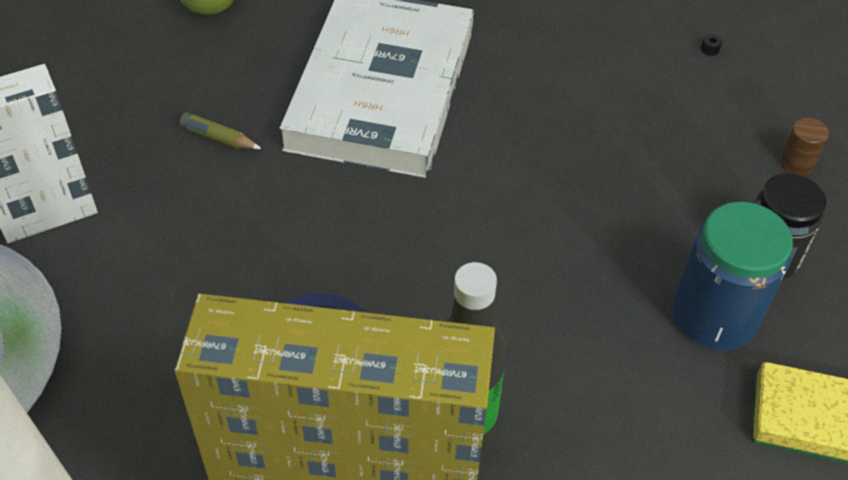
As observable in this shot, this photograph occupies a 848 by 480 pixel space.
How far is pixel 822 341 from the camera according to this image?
3.393ft

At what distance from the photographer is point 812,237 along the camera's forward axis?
1029mm

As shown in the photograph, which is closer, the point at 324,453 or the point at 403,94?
the point at 324,453

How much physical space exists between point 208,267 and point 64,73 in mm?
332

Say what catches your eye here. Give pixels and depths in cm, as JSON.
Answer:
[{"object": "book", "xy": [379, 84], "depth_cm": 118.3}, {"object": "cylinder", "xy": [804, 146], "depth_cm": 112.6}]

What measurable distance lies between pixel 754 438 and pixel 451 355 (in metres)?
0.408

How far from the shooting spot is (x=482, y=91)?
1.229 meters

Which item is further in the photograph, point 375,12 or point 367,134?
point 375,12

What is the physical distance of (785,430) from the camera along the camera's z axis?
0.946m

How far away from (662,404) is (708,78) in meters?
0.437

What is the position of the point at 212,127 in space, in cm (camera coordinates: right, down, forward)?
(-22.6, -12.0, 116.4)

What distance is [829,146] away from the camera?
1.188 metres

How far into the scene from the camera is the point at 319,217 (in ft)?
3.655

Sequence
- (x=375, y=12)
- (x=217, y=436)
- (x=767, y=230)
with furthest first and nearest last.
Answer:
(x=375, y=12) → (x=767, y=230) → (x=217, y=436)

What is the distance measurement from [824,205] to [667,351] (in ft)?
0.648

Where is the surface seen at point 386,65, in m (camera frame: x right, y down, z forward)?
(-0.041, -0.192, 1.202)

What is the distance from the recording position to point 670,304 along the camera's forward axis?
3.467ft

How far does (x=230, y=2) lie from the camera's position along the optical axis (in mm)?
1280
